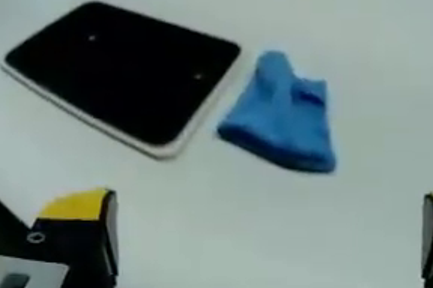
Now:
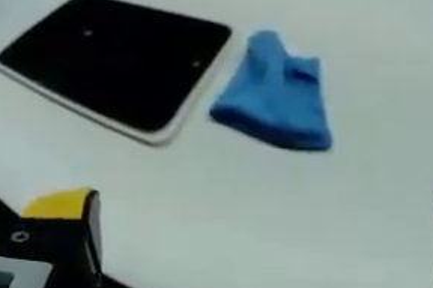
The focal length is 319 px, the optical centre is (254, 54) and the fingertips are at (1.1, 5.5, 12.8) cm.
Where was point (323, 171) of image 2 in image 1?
[326, 193]
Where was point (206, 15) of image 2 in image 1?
[216, 31]
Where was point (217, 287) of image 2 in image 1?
out of view
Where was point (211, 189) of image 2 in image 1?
[215, 206]
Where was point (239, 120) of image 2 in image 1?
[246, 139]
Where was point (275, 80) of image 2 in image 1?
[282, 101]
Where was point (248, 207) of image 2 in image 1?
[251, 225]
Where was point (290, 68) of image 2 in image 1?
[298, 89]
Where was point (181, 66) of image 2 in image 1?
[185, 79]
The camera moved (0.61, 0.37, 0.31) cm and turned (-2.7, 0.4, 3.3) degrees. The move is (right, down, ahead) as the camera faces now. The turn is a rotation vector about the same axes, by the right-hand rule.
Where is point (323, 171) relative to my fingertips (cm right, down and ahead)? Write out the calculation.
Match in image 1: (326, 193)
Lens distortion: too large to triangulate
Estimated depth ~ 21.1 cm
Right of the camera ~ 4.9 cm
Down from the camera ~ 8.3 cm
From the fingertips = (right, down, depth) - fingertips = (4.9, 8.3, 21.1) - (1.1, 5.5, 12.8) = (3.8, 2.8, 8.3) cm
Would closing now pinch that exact spot? no
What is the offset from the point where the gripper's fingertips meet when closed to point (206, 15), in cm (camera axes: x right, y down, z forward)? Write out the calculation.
Match in image 1: (216, 31)
Lens distortion: small
Corrected for the turn = (216, 31) rotated by (2.7, -0.4, -3.3) degrees = (212, 18)
Disparity in x = 212 - 206 = 6 px, too small to triangulate
Estimated depth ~ 36.5 cm
Right of the camera = (x - centre x) * depth / focal length = (206 - 254) * 36.5 / 319 = -5.5 cm
Down from the camera = (y - centre y) * depth / focal length = (15 - 54) * 36.5 / 319 = -4.5 cm
From the fingertips = (right, down, depth) - fingertips = (-5.5, -4.5, 36.5) - (1.1, 5.5, 12.8) = (-6.6, -10.0, 23.7) cm
Would closing now pinch that exact spot? no
